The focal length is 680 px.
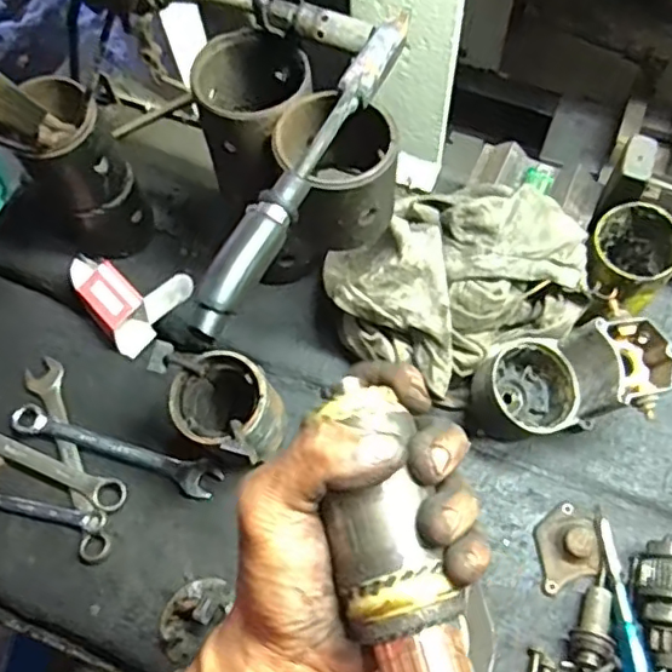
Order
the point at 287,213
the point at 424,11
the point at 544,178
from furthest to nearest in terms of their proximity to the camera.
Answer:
the point at 424,11
the point at 544,178
the point at 287,213

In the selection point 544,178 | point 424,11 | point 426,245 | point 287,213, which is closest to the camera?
point 287,213

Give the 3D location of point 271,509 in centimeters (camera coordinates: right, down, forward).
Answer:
(-2.4, 6.6, 25.5)

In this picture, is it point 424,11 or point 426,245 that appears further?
point 424,11

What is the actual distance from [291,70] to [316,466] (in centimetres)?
39.1

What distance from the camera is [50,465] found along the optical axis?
0.632 metres

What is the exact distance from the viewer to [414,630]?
0.793 ft

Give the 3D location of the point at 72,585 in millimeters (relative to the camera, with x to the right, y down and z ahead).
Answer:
(-226, 216, 588)

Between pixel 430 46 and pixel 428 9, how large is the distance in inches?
1.89

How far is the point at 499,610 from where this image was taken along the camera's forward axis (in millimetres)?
552

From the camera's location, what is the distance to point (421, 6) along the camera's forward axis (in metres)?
0.744

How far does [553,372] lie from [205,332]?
1.058ft

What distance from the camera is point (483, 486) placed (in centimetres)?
60.0

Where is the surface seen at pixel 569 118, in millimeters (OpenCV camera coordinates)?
(341, -314, 983)

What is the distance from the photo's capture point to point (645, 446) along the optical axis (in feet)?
1.988

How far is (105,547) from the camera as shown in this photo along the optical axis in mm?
599

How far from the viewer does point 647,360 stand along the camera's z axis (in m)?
0.556

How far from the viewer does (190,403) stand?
1.814 ft

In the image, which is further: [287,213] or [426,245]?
[426,245]

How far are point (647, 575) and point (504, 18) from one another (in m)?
0.865

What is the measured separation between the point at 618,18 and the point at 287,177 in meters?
2.252

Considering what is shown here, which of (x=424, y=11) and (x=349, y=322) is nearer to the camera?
(x=349, y=322)

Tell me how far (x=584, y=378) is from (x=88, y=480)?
445mm
